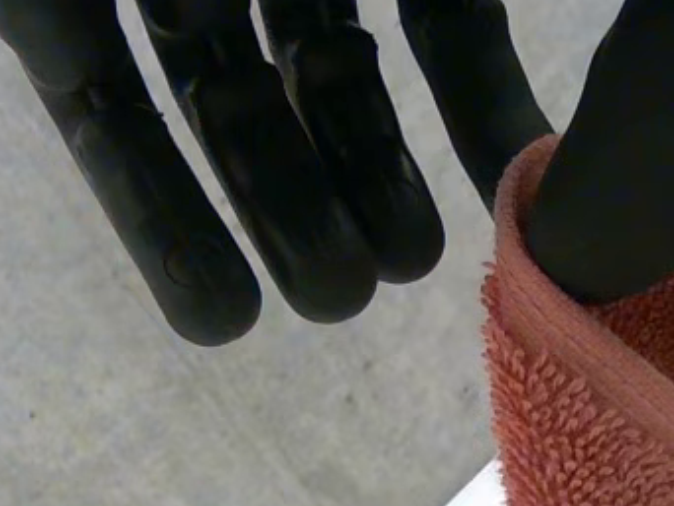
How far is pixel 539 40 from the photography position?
953 millimetres

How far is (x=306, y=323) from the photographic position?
0.767 meters

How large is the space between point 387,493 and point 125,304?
31.3 cm

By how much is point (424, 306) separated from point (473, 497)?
20.6 cm

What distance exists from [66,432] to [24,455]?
3.6 centimetres

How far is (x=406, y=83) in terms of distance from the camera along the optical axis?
86.6 centimetres

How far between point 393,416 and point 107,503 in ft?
0.930

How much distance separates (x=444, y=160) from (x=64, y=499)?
0.512 meters

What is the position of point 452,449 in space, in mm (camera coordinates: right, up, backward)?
(123, -209, -799)

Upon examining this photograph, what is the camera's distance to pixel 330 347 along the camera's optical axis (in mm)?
772

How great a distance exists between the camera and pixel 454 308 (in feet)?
2.735

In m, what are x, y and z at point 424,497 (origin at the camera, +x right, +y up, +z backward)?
(0.091, -0.253, -0.777)

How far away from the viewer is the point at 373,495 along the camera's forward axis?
758 millimetres

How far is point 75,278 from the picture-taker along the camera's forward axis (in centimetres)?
69.7

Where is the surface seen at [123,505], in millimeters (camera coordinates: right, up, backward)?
(-185, -219, -671)

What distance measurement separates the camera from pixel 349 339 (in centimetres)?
78.1

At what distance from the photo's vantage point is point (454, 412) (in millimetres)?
809
